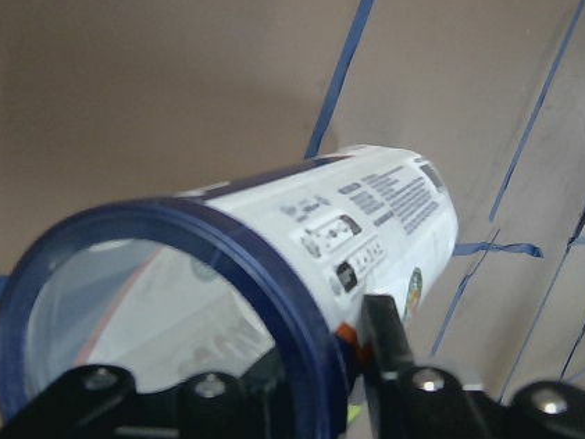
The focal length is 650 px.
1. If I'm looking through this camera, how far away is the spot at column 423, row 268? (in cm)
~21.1 cm
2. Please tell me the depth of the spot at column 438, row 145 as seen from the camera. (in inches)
~14.5 in
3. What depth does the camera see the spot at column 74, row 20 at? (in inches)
~6.7 in
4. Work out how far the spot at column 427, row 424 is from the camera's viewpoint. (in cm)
~10.1 cm
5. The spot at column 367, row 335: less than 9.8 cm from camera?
no
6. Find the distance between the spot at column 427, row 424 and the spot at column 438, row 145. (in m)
~0.285 m
